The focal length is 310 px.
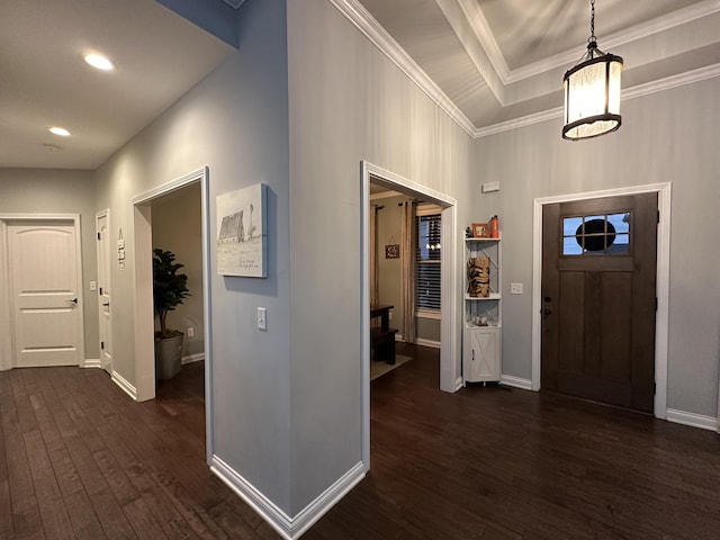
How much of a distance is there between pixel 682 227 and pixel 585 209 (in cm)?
73

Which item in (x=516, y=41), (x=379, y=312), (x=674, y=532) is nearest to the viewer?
(x=674, y=532)

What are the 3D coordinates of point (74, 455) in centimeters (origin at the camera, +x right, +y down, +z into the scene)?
(-220, 142, 241)

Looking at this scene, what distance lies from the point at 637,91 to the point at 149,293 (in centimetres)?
514

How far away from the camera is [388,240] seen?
235 inches

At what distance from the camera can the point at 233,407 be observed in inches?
80.5

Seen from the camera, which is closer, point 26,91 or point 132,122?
point 26,91

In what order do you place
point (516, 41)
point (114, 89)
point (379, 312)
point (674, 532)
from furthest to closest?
1. point (379, 312)
2. point (516, 41)
3. point (114, 89)
4. point (674, 532)

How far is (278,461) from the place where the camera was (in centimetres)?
173

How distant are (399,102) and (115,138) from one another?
113 inches

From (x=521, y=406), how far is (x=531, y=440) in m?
0.62

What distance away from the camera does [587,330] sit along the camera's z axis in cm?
318

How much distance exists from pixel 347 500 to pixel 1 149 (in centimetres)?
496

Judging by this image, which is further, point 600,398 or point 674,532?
point 600,398

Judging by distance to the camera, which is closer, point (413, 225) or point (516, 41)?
point (516, 41)

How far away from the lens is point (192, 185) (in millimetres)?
2371

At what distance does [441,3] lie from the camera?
2.01m

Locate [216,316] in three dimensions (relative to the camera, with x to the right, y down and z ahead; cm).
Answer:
(-98, 32, 214)

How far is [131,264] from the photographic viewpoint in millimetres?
3246

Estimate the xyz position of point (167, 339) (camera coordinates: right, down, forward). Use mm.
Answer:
(-2385, 855, 3863)

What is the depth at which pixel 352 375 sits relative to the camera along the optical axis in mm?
2047

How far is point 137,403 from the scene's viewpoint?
10.6 ft

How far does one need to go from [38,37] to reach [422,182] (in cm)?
260
